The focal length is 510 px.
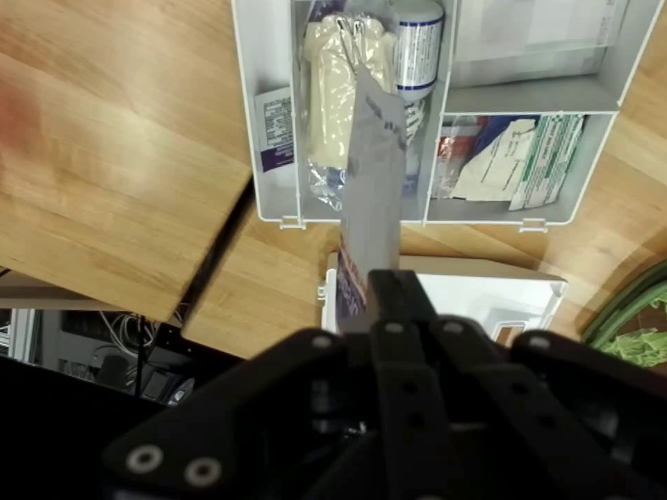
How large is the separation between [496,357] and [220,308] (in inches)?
17.05

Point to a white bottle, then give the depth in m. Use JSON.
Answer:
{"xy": [417, 48], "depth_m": 0.299}

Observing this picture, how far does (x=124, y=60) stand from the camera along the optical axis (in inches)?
13.44

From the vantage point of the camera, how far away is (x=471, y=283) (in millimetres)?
455

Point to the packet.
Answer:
[373, 187]

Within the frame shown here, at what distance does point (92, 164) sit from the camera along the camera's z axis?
0.40m

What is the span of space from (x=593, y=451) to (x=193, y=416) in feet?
0.22

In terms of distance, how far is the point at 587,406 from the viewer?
0.11 m

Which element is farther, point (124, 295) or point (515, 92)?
point (124, 295)

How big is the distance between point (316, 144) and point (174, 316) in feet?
0.93

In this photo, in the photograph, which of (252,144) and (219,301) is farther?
(219,301)

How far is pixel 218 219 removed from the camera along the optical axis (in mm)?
438

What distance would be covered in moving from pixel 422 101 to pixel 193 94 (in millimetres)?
160

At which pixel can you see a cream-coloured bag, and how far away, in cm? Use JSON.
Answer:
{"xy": [331, 105], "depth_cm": 32.0}

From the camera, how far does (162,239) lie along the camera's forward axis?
456 mm

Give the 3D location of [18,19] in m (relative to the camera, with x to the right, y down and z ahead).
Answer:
(-0.206, -0.151, 0.322)

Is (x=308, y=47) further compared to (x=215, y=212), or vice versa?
(x=215, y=212)

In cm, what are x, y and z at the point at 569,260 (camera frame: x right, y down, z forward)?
(20.6, 0.9, 45.9)

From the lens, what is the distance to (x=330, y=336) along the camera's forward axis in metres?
0.12

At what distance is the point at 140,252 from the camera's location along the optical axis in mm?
467

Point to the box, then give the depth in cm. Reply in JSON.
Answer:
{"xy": [532, 101], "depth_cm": 31.5}
